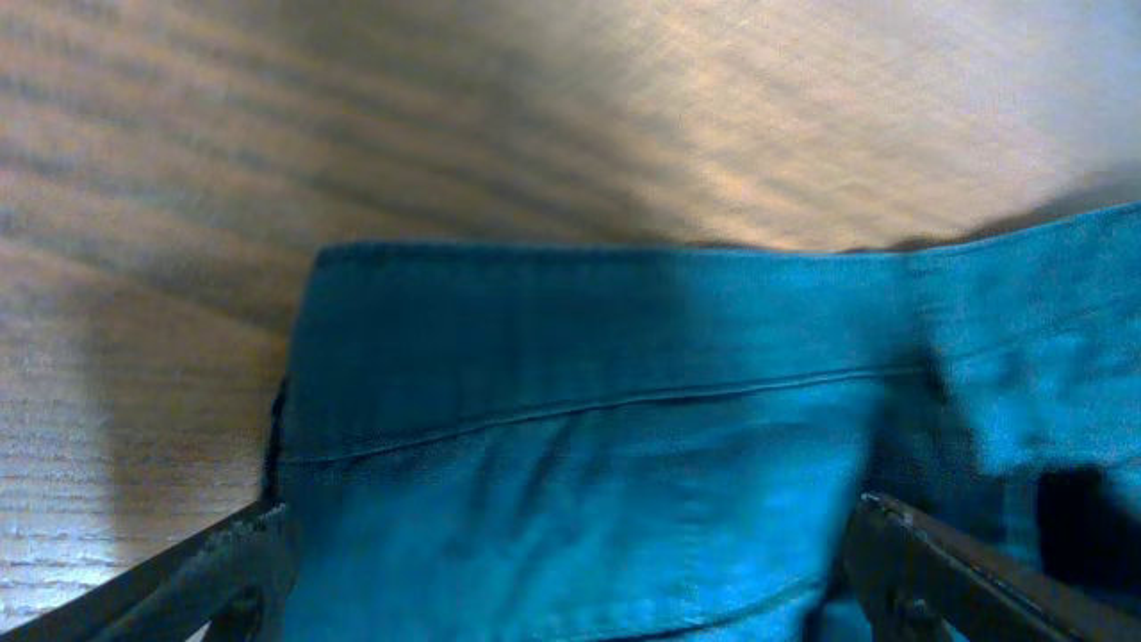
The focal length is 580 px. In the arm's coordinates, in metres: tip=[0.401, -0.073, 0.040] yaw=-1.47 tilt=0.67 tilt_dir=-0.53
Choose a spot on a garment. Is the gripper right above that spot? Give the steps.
Garment: pixel (592, 427)
Spot straight below the gripper: (489, 477)
Offset right in the picture: about 0.026 m
Offset up in the picture: about 0.010 m
Picture right, in the arm's axes = (cos(yaw), sin(yaw)) = (cos(-1.47), sin(-1.47)) = (0.101, -0.995)
Picture up, in the arm's axes = (-sin(yaw), cos(yaw)) = (0.995, 0.101)
Move = offset right * picture right + offset up * picture up = 0.026 * (0.101, -0.995) + 0.010 * (0.995, 0.101) = (0.013, -0.025) m
Goal = tip + move = (0.401, -0.073) + (0.013, -0.025) = (0.414, -0.098) m
Length of the move = sqrt(0.013^2 + (-0.025)^2) = 0.028 m
Lined up (within 0.02 m)? 0.028 >= 0.02, so no
